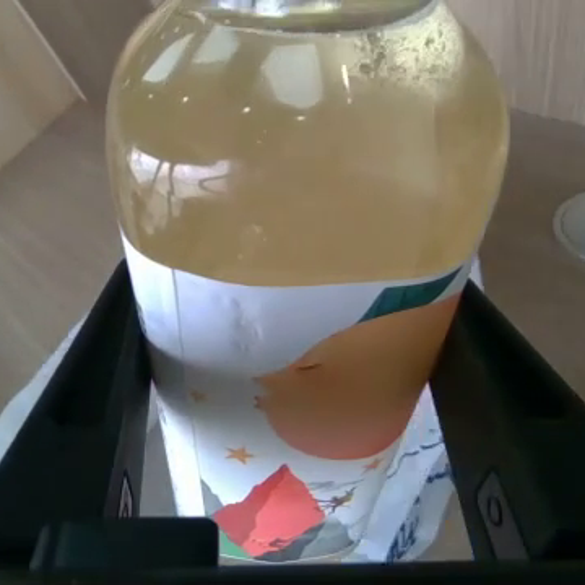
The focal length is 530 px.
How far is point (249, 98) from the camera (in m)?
0.07
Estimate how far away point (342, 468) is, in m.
0.11
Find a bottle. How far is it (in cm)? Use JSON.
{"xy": [307, 112], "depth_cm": 7.2}
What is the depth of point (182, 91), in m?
0.07
